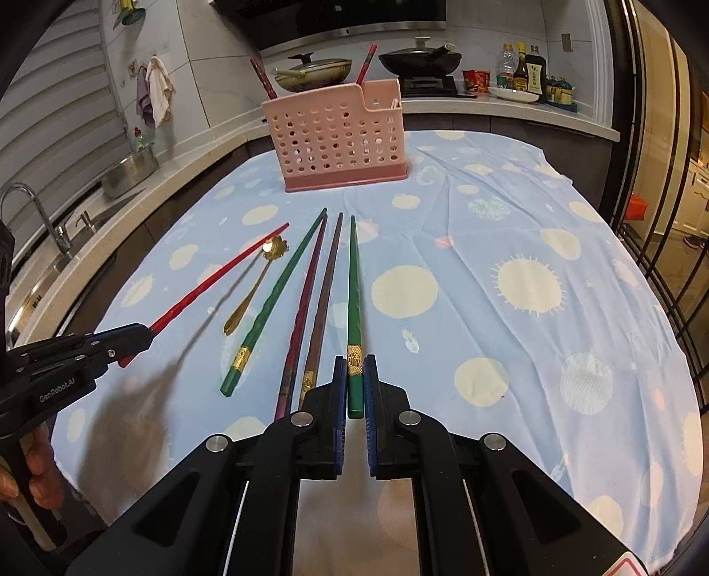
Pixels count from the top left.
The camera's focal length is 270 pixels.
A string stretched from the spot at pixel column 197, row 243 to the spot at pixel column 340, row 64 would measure 92.7 cm.
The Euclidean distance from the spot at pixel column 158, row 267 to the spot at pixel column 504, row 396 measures 41.8 cm.
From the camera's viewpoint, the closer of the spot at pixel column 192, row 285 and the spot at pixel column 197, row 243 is the spot at pixel column 192, row 285.
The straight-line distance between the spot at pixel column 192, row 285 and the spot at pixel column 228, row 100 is 101.6 cm.
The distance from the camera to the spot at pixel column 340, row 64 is 75.6 cm.
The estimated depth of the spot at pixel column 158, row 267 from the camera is 31.4 cm.
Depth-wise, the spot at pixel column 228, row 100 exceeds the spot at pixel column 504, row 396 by 67.0 cm.
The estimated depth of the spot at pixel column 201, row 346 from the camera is 20.5 cm.
